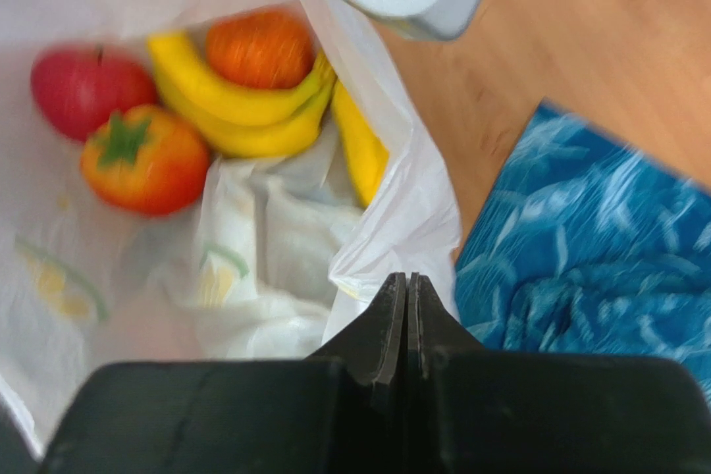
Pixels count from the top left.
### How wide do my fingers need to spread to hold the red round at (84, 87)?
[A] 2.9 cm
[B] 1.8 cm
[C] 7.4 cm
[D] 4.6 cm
[C] 7.4 cm

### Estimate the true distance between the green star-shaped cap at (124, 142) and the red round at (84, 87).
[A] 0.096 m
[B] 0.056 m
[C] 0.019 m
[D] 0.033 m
[B] 0.056 m

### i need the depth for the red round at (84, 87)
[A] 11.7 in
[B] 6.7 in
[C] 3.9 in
[A] 11.7 in

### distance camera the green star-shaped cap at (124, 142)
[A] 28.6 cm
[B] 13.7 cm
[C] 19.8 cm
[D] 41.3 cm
[A] 28.6 cm

